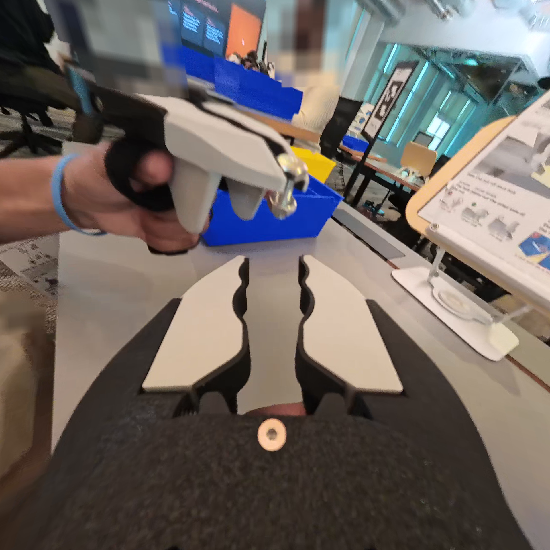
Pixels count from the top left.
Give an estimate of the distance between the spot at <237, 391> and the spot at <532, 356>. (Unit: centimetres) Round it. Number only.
61
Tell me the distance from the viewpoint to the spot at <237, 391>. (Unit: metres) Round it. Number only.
0.08
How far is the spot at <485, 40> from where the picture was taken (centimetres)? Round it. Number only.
369
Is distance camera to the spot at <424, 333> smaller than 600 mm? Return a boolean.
true
